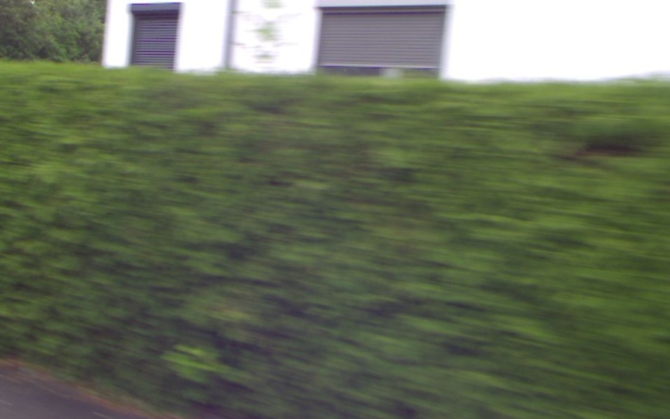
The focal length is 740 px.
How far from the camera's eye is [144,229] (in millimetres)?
4044

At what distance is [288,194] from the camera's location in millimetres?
3673

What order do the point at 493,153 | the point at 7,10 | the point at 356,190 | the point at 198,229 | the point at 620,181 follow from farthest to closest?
1. the point at 7,10
2. the point at 198,229
3. the point at 356,190
4. the point at 493,153
5. the point at 620,181

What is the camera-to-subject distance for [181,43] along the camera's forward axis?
10.2m

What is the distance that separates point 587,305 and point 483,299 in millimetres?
410

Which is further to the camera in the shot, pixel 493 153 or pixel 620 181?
pixel 493 153

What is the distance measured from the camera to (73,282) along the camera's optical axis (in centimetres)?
444

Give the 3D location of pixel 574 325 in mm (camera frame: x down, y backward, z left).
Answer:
(455, -3108, -965)

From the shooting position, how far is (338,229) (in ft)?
11.7

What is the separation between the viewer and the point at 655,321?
9.75 ft

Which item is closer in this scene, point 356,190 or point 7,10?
point 356,190

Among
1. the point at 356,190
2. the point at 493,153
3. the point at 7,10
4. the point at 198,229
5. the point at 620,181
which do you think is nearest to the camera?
the point at 620,181

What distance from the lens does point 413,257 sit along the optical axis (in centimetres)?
341

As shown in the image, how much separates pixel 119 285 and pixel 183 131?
965 millimetres

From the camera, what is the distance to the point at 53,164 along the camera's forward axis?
14.4ft

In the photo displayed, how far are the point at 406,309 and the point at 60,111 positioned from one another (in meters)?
2.48

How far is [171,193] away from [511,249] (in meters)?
1.82

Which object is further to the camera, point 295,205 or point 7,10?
point 7,10

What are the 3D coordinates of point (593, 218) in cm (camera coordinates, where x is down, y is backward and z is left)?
(3, -305, -103)

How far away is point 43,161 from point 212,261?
1421mm

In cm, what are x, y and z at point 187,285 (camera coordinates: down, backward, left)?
(41, -408, 83)

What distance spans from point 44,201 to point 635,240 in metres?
3.32

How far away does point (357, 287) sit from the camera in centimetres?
350
